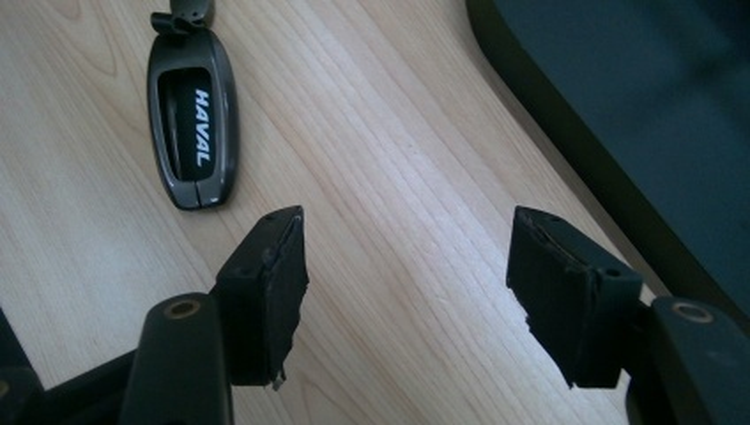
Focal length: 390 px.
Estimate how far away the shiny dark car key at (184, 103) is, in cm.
17.9
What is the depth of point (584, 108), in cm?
19.8
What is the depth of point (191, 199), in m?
0.17
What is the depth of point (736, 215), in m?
0.19
